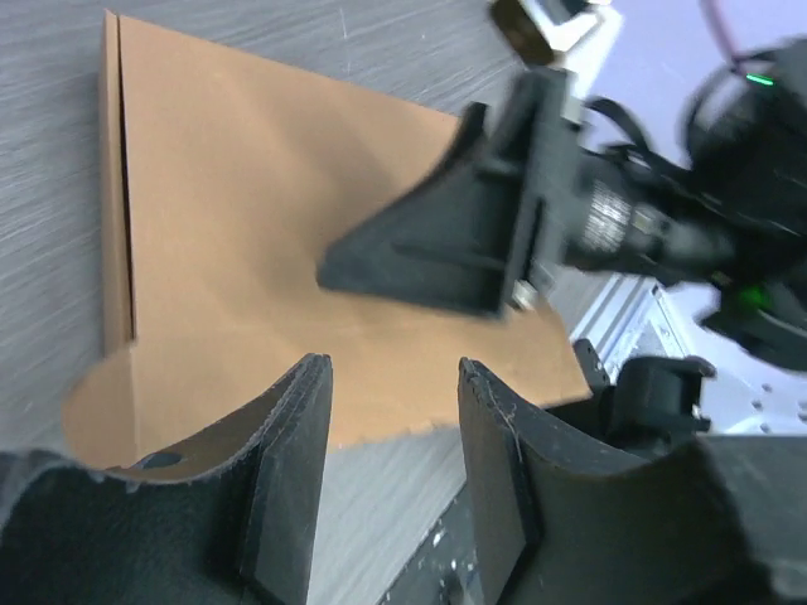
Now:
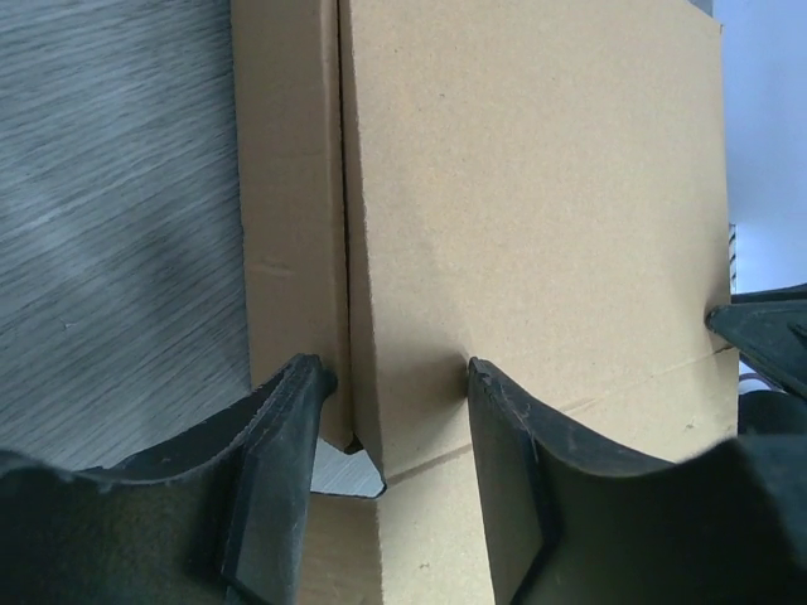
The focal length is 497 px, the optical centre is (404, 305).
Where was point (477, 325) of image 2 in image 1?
[209, 265]
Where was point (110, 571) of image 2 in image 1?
on the gripper
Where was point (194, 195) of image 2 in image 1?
[64, 240]
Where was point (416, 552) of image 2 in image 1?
[161, 395]
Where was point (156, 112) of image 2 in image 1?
[35, 195]
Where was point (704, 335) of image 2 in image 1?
hidden
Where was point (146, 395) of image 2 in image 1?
[35, 364]
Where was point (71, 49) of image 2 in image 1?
out of view
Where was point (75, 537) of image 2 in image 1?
on the gripper
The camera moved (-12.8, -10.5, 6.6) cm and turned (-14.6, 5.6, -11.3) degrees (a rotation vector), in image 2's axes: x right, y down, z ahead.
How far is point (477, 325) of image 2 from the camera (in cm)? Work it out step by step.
Match in image 1: (209, 265)
Lens distortion: small
Corrected for the turn = (209, 265) rotated by (14.6, -5.6, 11.3) degrees = (161, 79)
Disparity in x = 161 - 477 = -316 px
Pixels from centre = 161 - 404 = -243 px
Depth = (focal length * move right - pixels from centre * move ahead) / disparity = (497 * (-12.8) - (-243) * 6.6) / (-316) = (-6361.6 - (-1603.8)) / (-316) = -4757.8 / (-316) = 15.1 cm
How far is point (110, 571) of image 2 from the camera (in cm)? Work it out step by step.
Match in image 1: it moves with the camera, so can't triangulate
Estimated depth ~ 4.6 cm
